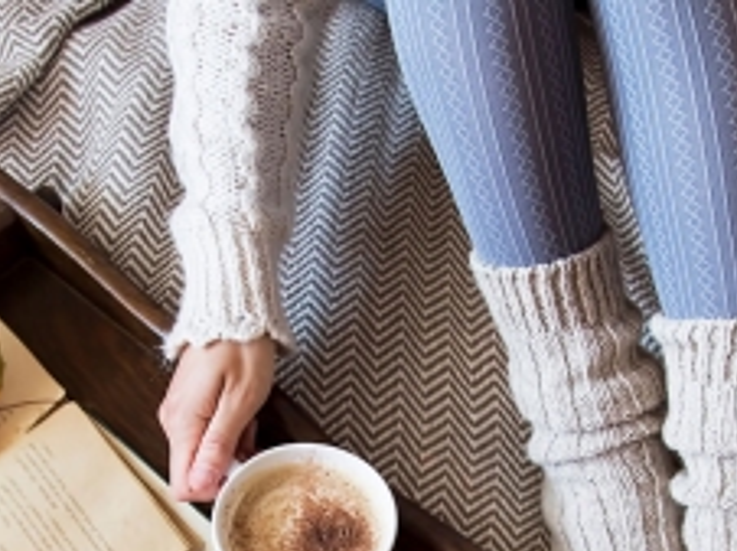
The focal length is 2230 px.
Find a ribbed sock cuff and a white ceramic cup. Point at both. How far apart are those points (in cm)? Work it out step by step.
Ribbed sock cuff: at (575, 353), depth ≈ 119.4 cm
White ceramic cup: at (334, 464), depth ≈ 119.8 cm
Gap across the image ≈ 14.2 cm
Depth gap = 119.8 − 119.4 = 0.4 cm
Straight-line distance = √(gap across the image² + depth gap²) = √(14.2² + 0.4²) = 14.2 cm
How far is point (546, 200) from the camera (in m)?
1.16
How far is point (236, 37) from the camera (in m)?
1.22
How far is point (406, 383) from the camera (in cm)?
130.8
